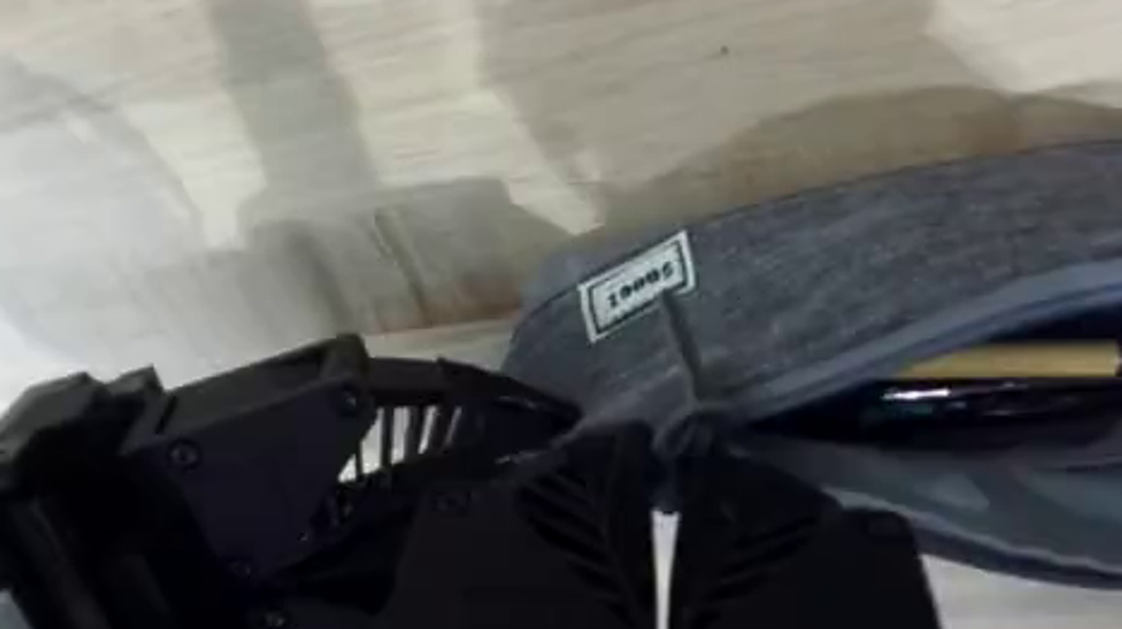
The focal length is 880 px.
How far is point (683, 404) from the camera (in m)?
0.216
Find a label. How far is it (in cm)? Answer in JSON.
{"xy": [621, 294], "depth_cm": 24.9}
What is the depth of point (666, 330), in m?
0.233
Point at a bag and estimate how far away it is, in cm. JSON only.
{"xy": [695, 330], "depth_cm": 22.8}
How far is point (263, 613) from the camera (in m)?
0.202
